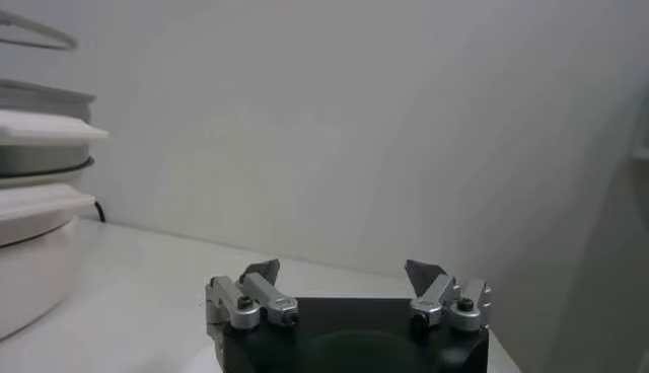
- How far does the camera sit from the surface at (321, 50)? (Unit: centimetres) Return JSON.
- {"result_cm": 51.5}
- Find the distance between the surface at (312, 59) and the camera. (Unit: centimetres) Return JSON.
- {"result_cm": 51.8}
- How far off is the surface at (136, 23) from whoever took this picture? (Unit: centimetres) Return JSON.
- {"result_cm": 55.7}
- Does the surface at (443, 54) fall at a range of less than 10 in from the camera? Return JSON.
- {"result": false}
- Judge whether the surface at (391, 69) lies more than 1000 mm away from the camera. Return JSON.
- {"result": false}
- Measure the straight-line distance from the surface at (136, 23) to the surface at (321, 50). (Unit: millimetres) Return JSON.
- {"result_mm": 325}
